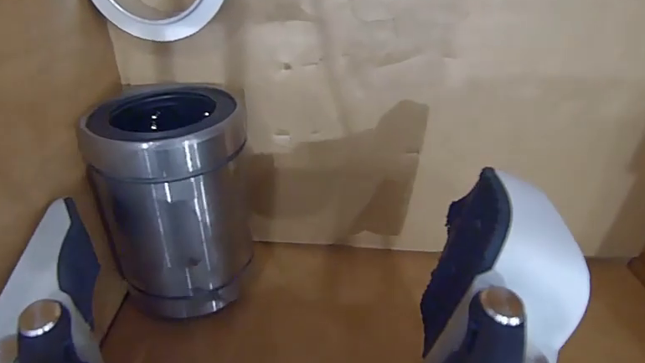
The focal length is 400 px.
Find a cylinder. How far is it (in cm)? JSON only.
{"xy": [163, 150], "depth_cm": 10.9}
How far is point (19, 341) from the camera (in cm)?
7.9
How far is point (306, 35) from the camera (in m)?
0.13
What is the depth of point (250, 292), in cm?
16.1
